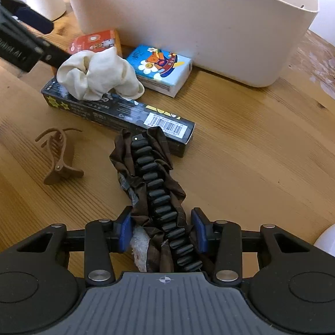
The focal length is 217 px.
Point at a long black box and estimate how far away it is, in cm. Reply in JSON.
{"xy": [122, 112], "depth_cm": 18.5}
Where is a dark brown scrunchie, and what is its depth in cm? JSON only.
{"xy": [148, 179], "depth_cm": 12.8}
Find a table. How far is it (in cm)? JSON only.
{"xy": [267, 162], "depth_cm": 19.2}
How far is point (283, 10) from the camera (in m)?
0.12
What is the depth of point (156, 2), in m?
0.17
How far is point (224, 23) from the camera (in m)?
0.16
